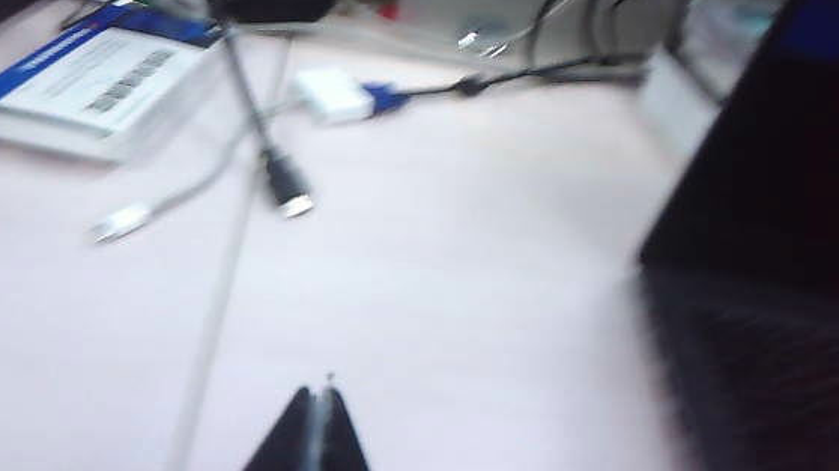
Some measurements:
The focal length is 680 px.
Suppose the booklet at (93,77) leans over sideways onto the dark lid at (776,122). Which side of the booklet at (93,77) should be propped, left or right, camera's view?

right

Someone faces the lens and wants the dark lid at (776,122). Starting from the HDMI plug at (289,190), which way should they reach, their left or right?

left

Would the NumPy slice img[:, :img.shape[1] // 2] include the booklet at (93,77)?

yes

